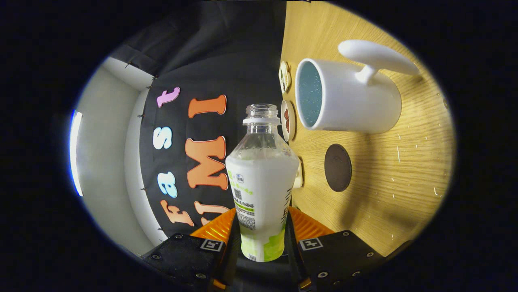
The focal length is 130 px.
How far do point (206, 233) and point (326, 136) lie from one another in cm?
27.6

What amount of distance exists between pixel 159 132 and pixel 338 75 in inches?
44.60

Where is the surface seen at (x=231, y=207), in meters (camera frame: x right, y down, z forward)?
(-0.189, 0.387, 0.715)

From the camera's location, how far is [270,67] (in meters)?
0.752

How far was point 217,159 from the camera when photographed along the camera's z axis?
2.378 feet

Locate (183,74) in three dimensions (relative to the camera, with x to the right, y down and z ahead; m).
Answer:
(-0.703, -0.774, 0.818)

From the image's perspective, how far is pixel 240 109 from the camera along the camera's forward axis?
74.0 centimetres

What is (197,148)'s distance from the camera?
736 millimetres

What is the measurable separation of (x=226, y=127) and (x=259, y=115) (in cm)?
68.5

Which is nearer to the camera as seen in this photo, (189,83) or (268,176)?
(268,176)

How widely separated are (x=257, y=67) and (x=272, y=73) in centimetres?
12.9

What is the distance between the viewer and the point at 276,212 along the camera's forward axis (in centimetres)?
9.5

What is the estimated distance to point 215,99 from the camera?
75.8 cm

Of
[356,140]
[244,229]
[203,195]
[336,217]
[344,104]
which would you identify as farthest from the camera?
[203,195]

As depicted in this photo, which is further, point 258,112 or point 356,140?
point 356,140

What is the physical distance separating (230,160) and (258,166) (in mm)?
21

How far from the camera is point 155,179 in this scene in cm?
79.9

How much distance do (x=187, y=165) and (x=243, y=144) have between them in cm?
81.0

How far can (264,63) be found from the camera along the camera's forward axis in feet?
2.483

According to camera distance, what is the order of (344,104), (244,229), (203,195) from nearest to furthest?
1. (344,104)
2. (244,229)
3. (203,195)

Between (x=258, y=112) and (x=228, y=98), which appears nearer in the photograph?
(x=258, y=112)

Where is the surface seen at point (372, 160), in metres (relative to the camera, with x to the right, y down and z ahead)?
(0.136, 0.013, 0.123)

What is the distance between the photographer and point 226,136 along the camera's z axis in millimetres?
732
